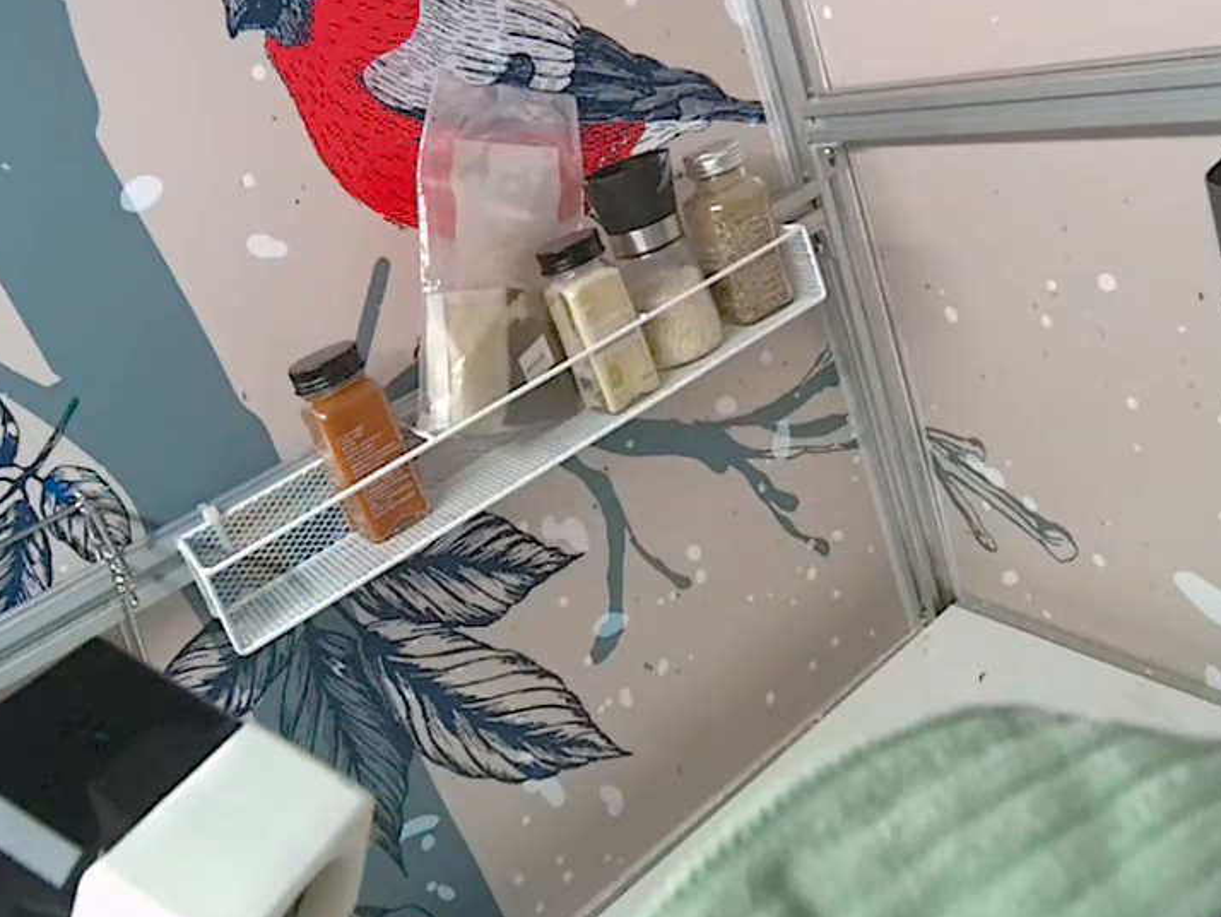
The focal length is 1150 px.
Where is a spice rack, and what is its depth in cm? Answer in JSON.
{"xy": [274, 553], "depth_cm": 68.6}
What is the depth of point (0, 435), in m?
0.656
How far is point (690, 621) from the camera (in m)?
0.942
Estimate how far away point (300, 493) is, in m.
0.710
